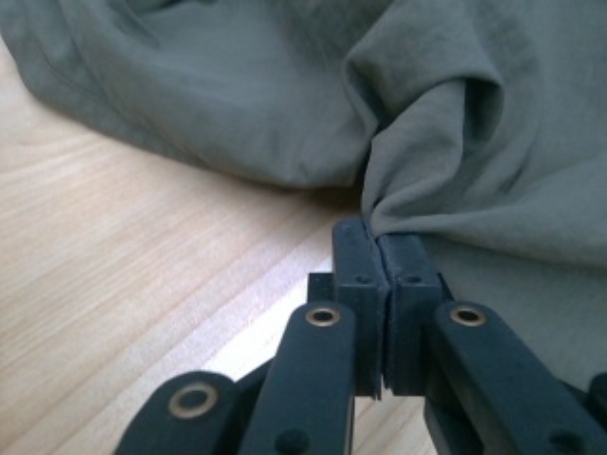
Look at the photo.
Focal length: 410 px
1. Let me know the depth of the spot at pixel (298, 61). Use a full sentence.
From the lens, the spot at pixel (298, 61) is about 15.9 cm away.
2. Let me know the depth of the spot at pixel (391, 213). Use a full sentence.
From the lens, the spot at pixel (391, 213) is about 9.6 cm away.
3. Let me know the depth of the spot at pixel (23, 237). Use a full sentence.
From the lens, the spot at pixel (23, 237) is about 15.2 cm away.
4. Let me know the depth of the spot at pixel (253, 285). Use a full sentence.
From the lens, the spot at pixel (253, 285) is about 14.2 cm away.
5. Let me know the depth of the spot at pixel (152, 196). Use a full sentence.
From the lens, the spot at pixel (152, 196) is about 16.1 cm away.
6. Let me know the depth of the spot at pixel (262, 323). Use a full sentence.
From the lens, the spot at pixel (262, 323) is about 13.6 cm away.
